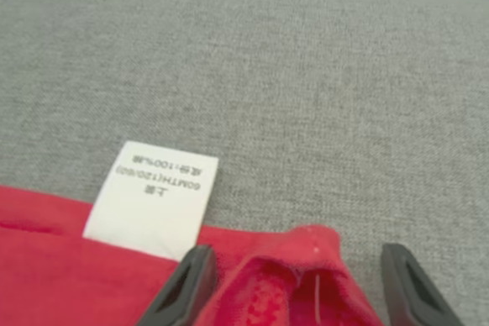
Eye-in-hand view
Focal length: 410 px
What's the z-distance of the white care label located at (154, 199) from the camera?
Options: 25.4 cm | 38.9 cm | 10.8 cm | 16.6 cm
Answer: 10.8 cm
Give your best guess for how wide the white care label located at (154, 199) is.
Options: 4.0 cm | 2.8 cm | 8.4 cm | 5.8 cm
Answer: 2.8 cm
